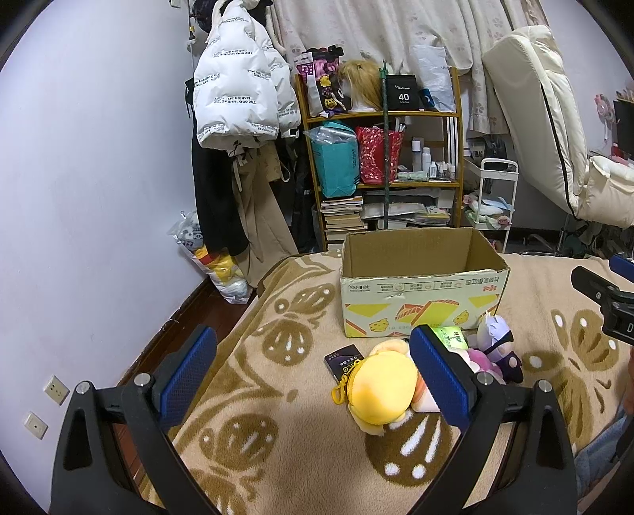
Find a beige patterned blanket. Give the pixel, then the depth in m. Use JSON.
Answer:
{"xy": [277, 416], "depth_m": 0.272}

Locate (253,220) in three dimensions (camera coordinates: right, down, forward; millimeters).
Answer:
(-271, -169, 1064)

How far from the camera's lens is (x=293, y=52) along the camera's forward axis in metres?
0.88

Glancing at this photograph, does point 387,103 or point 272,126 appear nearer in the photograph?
point 272,126

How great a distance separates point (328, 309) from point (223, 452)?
0.968 ft

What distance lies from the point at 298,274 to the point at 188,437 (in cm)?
40.9

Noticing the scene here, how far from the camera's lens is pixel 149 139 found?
2.609ft

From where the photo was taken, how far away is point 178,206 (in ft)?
3.27

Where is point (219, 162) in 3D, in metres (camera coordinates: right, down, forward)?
(-0.368, -0.374, 0.857)

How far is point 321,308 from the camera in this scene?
1.437 ft

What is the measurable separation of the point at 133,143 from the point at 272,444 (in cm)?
110.7

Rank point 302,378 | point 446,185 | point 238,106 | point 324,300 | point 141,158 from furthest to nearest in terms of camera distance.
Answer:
point 446,185
point 141,158
point 238,106
point 324,300
point 302,378

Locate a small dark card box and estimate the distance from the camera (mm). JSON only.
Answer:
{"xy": [344, 361], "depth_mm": 301}

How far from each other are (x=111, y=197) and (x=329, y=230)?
3.238 feet

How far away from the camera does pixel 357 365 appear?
255mm

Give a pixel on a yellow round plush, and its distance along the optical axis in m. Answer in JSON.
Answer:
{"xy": [382, 390], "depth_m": 0.223}

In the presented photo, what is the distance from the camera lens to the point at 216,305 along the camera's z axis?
47.55 inches

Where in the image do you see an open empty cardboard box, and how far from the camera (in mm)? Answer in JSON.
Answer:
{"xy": [422, 293], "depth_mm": 294}

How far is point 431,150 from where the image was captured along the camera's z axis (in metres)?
1.07

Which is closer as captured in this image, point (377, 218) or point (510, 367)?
point (510, 367)

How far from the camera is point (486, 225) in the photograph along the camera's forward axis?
83.9cm

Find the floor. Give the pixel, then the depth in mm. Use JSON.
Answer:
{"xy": [190, 313], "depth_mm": 1100}
